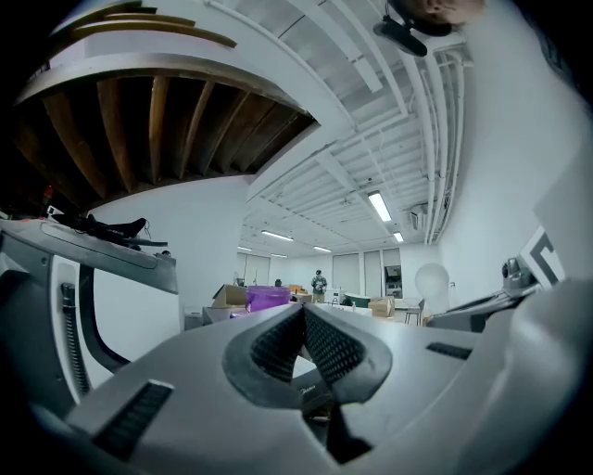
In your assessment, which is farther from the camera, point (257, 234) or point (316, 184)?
point (257, 234)

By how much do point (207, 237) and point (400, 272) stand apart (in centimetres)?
588.4

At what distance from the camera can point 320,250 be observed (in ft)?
17.773

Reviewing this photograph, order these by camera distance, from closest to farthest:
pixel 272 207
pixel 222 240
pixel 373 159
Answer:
pixel 373 159, pixel 222 240, pixel 272 207

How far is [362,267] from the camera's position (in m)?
5.167

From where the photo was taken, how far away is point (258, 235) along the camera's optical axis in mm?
4266

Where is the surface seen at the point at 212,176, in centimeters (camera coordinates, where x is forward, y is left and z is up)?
(146.7, 105.5, 72.5)

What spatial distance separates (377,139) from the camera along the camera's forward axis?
135.5cm

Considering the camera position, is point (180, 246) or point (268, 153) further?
point (268, 153)

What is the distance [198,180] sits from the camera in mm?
1373

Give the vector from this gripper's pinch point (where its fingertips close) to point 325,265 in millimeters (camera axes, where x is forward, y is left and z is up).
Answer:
(5496, -1063, -1157)

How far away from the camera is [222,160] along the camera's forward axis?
4.512 feet

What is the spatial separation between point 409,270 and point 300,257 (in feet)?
13.890

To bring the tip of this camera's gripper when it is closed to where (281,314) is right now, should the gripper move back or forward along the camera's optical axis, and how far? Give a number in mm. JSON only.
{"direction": "back", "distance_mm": 19}

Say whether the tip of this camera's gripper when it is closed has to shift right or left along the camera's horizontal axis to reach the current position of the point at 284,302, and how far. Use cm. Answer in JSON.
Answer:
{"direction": "left", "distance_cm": 5.7}

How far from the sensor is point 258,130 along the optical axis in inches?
46.08

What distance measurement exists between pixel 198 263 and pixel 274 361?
66.89 inches

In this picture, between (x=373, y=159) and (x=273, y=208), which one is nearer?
(x=373, y=159)

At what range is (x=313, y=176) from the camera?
2148 millimetres

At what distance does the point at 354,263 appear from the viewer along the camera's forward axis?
17.570 ft

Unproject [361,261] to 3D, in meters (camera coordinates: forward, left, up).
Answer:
(5.221, -2.461, -0.984)

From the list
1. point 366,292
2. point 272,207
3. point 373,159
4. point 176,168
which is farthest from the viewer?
point 366,292

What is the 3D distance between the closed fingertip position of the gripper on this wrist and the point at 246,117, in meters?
1.388

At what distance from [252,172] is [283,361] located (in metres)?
2.207

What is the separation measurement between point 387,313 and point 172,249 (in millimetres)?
5319

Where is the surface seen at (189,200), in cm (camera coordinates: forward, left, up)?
(130.1, 122.6, 39.6)

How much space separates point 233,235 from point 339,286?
4922 mm
